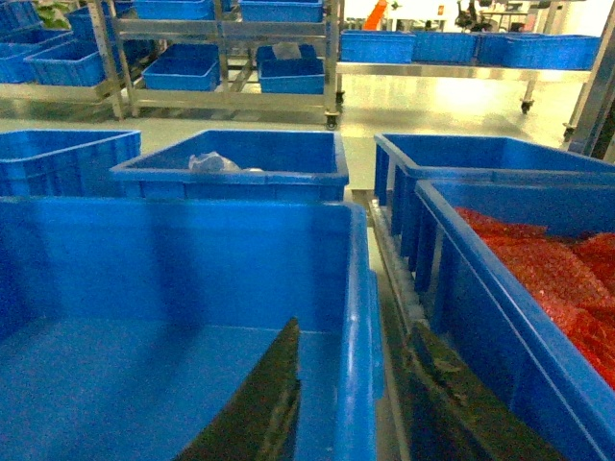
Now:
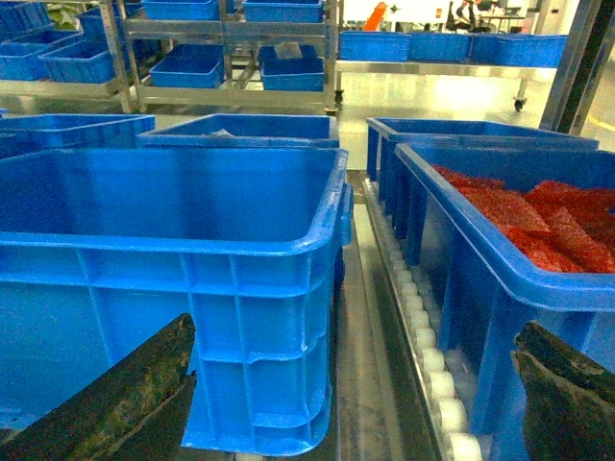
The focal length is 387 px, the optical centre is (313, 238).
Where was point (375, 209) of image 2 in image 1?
[386, 241]
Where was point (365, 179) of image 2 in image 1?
[372, 199]
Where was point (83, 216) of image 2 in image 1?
[39, 276]
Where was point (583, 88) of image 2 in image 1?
out of view
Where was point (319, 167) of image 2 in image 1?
[329, 227]
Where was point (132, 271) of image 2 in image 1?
out of view
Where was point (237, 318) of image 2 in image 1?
out of view
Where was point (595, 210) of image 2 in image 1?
out of view
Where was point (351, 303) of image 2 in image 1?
hidden
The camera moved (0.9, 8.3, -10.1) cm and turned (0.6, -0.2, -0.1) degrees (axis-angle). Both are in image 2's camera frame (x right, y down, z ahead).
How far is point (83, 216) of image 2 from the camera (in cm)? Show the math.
In image 1: (39, 276)
Lens distortion: small
Corrected for the turn = (39, 276) rotated by (-0.6, 0.2, 0.1) degrees = (41, 280)
Disparity in y = 280 - 216 = 64 px
Pixels from centre = 280 - 238 = 42 px
Depth = (focal length · move down - pixels from centre · move ahead) / disparity = (387 · 8.3 - 42 · (-10.1)) / 64 = (3212.1 - (-424.2)) / 64 = 3636.3 / 64 = 56.8 cm
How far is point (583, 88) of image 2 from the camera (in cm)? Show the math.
In image 1: out of view, so can't triangulate
Depth ≈ 83.2 cm
